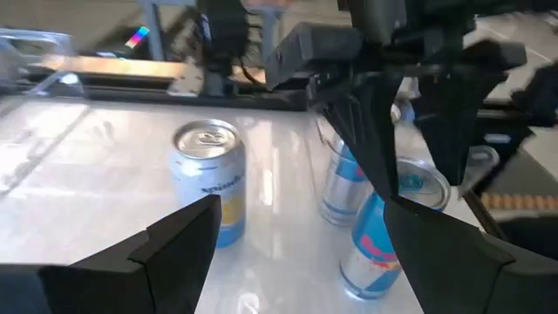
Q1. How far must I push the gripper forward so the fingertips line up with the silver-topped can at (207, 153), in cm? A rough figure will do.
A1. Approximately 11 cm.

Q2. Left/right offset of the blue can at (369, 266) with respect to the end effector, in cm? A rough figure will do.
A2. It comes to 6 cm to the right.

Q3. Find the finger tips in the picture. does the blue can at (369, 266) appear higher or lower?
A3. The blue can at (369, 266) is lower in the picture.

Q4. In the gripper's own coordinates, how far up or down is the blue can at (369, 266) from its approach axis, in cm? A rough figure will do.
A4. It's 10 cm down in the gripper's frame.

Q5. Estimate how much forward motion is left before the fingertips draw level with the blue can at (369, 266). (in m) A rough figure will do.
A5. Looks like 0.09 m.

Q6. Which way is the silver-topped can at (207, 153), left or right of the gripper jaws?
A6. For the silver-topped can at (207, 153), it's left.

